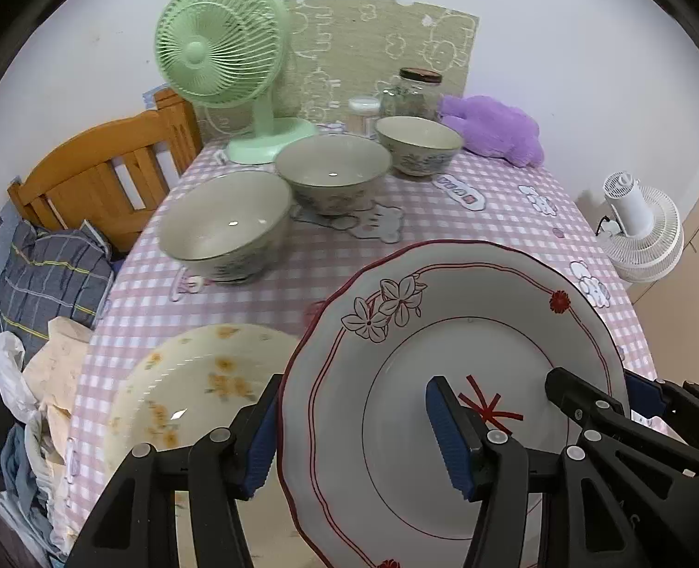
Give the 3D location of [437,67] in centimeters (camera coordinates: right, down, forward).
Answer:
(16.2, -42.2, 41.5)

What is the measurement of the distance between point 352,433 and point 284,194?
207mm

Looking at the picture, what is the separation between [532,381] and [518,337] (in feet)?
0.084

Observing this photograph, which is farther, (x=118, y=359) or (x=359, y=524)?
(x=118, y=359)

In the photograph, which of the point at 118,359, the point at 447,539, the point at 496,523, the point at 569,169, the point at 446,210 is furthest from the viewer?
the point at 569,169

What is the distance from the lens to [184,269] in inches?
11.07

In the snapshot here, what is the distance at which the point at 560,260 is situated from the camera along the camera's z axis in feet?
1.000

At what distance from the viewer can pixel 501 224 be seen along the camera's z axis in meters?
0.339

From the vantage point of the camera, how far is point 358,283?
12.2 cm

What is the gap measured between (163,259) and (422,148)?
340 mm

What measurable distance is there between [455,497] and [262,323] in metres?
0.202

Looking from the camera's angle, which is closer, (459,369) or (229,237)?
(459,369)

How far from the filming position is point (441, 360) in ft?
0.429

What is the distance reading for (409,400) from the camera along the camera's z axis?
12.1 cm

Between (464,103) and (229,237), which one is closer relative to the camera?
(229,237)

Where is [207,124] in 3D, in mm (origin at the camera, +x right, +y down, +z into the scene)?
(-315, -358, 504)

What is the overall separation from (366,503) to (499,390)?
8.5 cm

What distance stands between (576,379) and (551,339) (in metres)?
0.031

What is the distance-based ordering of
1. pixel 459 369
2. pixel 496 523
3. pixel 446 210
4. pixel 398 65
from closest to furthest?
pixel 496 523, pixel 459 369, pixel 446 210, pixel 398 65

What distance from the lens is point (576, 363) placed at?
115mm

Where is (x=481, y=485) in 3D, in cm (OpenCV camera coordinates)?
(3.5, 5.3, 5.6)

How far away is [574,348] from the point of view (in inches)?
4.65

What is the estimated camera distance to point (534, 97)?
420 millimetres
